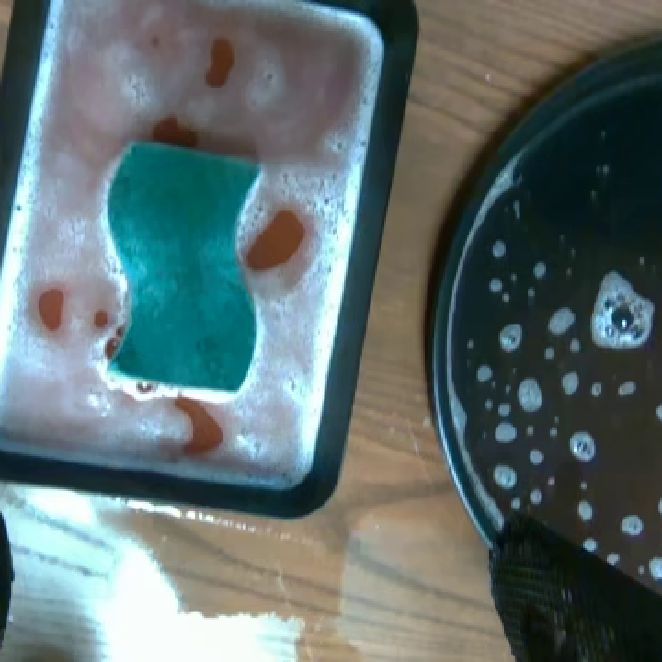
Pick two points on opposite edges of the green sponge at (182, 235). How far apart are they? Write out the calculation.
True size ≈ 11.6 cm
Endpoints: (181, 388), (184, 147)
Size in the image = √((184 − 181)² + (388 − 147)²) = 241 px
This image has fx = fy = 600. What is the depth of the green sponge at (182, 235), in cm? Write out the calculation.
Distance from the camera = focal length × true size ÷ size in the image = 600 × 11.6 ÷ 241 = 28.9 cm
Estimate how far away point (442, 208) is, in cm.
33.4
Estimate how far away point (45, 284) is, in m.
0.297
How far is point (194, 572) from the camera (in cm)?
32.1
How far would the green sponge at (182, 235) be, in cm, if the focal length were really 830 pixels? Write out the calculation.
Distance from the camera = focal length × true size ÷ size in the image = 830 × 11.6 ÷ 241 = 40.0 cm
